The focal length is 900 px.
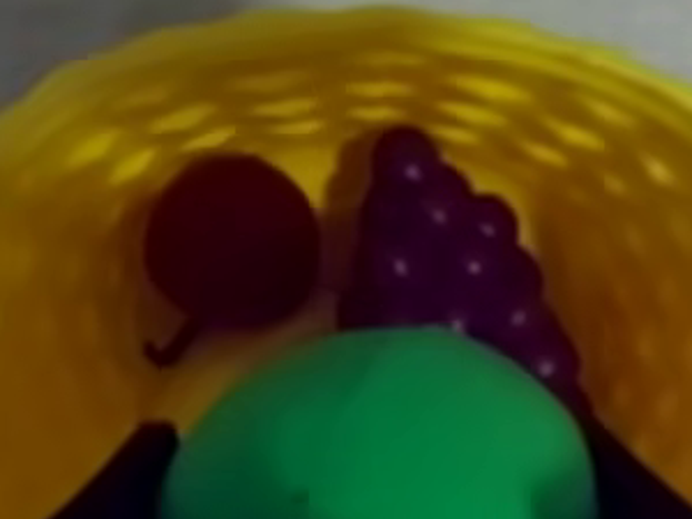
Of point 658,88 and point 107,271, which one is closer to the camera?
point 658,88

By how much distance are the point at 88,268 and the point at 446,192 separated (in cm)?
9.7

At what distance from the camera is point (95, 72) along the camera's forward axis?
6.81 inches

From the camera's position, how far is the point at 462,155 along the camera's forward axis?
0.794 feet

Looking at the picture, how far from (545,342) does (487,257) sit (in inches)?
1.09

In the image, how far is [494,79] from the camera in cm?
20.0

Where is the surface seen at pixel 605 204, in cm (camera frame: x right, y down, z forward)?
(6.8, -1.4, 22.6)

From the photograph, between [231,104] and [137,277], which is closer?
[231,104]

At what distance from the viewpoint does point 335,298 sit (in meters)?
0.251

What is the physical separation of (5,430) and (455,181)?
13.3 cm

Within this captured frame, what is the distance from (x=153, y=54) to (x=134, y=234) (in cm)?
7.9

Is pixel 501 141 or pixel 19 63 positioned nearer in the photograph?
pixel 501 141

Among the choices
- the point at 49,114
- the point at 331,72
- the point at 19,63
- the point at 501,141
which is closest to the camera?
the point at 49,114

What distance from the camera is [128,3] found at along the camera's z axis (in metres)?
0.281

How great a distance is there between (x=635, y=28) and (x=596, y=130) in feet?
0.291

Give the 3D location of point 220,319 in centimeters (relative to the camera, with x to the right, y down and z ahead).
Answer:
(-3.6, 1.7, 25.4)

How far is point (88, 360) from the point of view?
241 millimetres

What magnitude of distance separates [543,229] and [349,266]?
0.189ft

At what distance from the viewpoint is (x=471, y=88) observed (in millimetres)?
207

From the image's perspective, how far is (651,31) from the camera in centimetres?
27.6

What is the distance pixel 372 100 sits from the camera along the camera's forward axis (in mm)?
218

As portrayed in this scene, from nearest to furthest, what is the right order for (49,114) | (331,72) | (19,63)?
(49,114) → (331,72) → (19,63)

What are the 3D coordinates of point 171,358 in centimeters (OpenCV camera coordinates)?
(-5.2, 3.0, 26.2)
